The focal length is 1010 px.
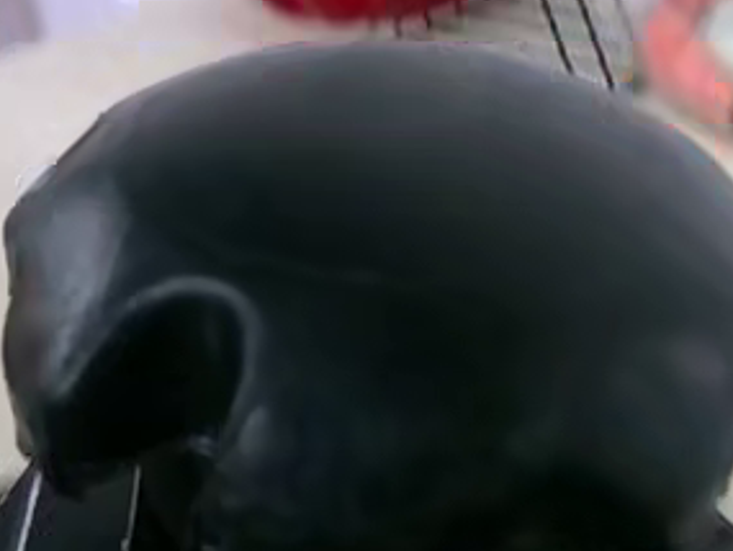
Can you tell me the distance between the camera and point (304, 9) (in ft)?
2.451

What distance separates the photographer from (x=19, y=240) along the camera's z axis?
0.061 m

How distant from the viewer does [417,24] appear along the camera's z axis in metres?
0.703

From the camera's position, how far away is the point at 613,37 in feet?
2.221
